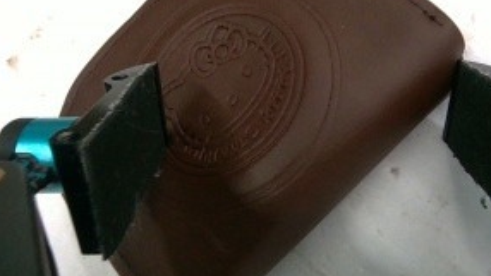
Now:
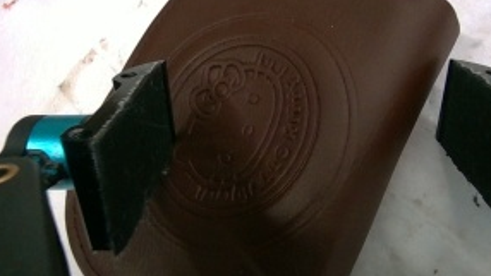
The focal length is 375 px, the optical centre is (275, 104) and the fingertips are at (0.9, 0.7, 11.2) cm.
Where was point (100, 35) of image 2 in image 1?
[47, 11]
